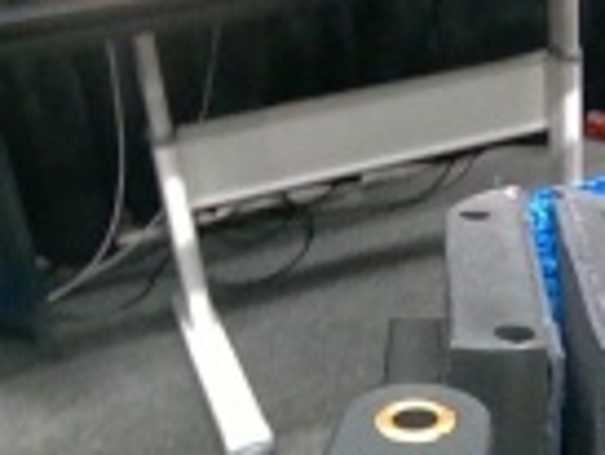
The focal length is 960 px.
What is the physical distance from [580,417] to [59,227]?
190.5cm

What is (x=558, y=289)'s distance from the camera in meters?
0.103

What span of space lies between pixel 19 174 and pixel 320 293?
60.5cm

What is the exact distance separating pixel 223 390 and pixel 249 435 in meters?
0.118

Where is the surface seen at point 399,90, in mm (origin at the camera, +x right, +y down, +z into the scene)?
(174, -240, 1674)

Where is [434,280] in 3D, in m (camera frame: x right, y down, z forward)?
(0.255, 0.101, 1.806)

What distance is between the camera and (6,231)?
4.768 feet

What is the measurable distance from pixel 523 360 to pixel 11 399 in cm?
168.4

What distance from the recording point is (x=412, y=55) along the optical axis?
2070mm

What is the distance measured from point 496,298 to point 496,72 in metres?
1.681

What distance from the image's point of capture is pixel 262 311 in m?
1.795

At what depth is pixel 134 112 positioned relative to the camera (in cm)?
190.2

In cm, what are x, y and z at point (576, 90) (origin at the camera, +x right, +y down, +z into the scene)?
(50.5, -25.2, 171.1)

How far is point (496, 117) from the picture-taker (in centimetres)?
175.3

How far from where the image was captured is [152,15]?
0.934 metres

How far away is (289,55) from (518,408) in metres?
1.924

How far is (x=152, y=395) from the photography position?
163.0 centimetres

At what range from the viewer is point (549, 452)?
81mm
